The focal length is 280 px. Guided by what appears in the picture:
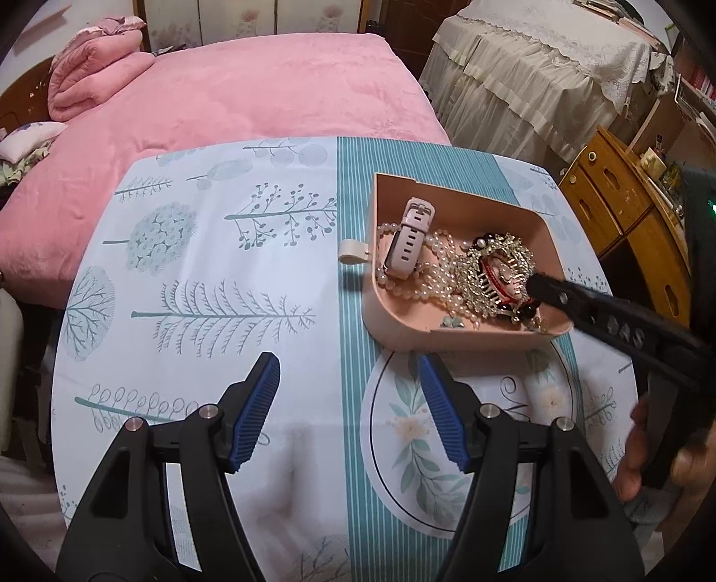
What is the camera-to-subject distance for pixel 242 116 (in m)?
0.56

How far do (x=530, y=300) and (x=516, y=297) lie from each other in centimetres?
1.8

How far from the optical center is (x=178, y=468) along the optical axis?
132 mm

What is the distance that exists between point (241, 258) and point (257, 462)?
15.9 centimetres

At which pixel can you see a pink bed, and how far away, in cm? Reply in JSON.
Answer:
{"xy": [224, 103], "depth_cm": 59.4}

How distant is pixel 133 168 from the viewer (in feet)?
0.89

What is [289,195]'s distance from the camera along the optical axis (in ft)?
0.84

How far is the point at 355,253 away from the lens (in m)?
0.19

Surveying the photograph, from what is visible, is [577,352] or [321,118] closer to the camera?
[577,352]

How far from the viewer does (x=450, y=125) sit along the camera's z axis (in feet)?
4.34

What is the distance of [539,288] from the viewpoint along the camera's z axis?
0.15 m

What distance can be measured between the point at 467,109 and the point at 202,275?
58.56 inches

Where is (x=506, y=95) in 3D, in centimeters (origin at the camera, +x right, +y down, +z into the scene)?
(67.9, -81.3, 85.3)

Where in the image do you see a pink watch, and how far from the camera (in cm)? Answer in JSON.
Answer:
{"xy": [410, 244], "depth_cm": 18.0}

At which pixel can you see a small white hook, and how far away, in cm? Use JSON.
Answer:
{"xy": [354, 253], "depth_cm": 19.4}

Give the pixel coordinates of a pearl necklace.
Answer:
(441, 278)

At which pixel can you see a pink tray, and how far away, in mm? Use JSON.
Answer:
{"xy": [466, 334], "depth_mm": 156}

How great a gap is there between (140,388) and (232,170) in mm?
240

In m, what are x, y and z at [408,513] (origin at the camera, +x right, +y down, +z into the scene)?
(0.039, 0.157, 0.135)

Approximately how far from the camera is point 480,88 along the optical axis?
3.313 feet

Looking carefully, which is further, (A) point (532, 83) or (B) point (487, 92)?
(B) point (487, 92)

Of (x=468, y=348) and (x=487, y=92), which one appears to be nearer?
(x=468, y=348)

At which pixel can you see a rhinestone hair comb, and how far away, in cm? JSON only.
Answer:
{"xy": [473, 284], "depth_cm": 21.1}
